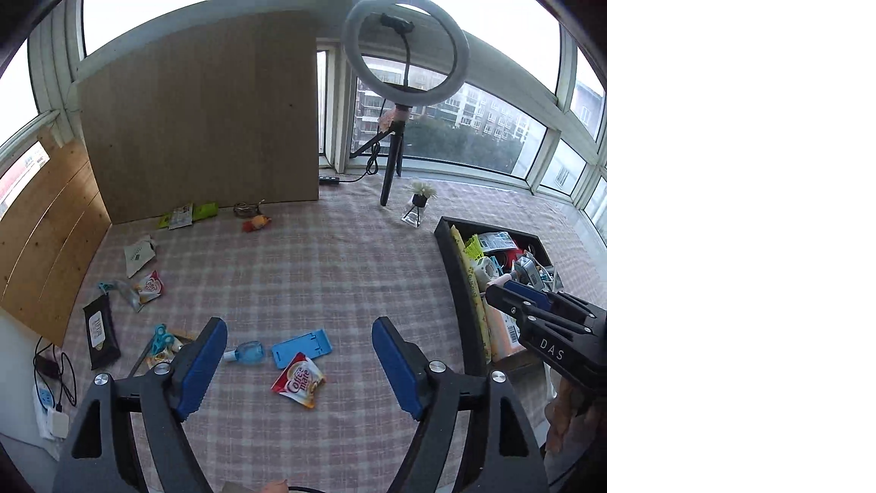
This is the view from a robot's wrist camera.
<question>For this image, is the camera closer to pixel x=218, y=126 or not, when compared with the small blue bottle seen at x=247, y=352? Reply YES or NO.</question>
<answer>NO</answer>
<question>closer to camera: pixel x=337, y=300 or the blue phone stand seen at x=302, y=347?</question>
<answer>blue phone stand seen at x=302, y=347</answer>
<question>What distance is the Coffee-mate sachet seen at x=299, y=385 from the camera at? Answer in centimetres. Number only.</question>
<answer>26.3</answer>
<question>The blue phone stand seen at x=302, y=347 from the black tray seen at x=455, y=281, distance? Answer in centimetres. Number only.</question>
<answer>27.8</answer>
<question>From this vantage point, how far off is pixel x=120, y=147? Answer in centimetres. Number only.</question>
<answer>35.7</answer>
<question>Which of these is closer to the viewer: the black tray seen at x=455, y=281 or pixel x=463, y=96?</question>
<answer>black tray seen at x=455, y=281</answer>
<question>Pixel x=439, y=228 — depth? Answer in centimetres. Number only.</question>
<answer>40.5</answer>
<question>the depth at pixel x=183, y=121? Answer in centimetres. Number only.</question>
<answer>35.5</answer>
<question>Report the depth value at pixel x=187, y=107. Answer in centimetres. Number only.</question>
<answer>33.7</answer>
